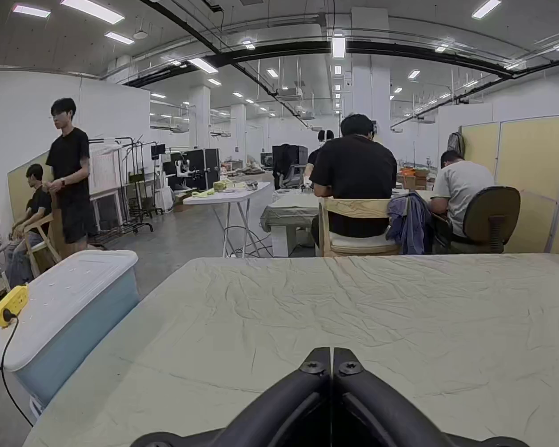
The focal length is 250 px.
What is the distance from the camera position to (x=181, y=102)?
7.411 meters

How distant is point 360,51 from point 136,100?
5499 mm

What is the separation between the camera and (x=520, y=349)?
1.210 ft

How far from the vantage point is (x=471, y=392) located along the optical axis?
0.325 meters

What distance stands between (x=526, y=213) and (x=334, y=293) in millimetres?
1941

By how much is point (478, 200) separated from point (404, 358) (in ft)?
3.613

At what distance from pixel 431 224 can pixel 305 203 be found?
3.571 feet

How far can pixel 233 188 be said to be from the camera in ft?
5.550

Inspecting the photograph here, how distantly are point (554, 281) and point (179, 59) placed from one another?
8028mm

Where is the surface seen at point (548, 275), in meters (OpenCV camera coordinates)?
(1.120, 0.209, 0.623)

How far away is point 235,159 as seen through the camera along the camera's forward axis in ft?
25.287

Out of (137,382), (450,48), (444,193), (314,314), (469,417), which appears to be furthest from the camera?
(450,48)

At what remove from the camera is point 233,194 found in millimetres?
1562

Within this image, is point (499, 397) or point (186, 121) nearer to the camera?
point (499, 397)

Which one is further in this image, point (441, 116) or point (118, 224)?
point (118, 224)

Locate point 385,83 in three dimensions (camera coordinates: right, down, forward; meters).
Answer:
(2.535, -3.664, 5.466)

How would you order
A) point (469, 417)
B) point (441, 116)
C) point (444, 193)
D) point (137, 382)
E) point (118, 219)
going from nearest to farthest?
point (469, 417) → point (137, 382) → point (444, 193) → point (441, 116) → point (118, 219)

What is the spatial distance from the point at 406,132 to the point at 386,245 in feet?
21.477

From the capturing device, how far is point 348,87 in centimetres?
609.4

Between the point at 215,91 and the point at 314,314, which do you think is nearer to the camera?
the point at 314,314

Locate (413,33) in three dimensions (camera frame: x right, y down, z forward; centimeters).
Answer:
(307.4, -501.0, 468.5)

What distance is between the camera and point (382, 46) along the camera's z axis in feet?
15.509

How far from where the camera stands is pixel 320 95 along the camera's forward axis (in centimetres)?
719.1
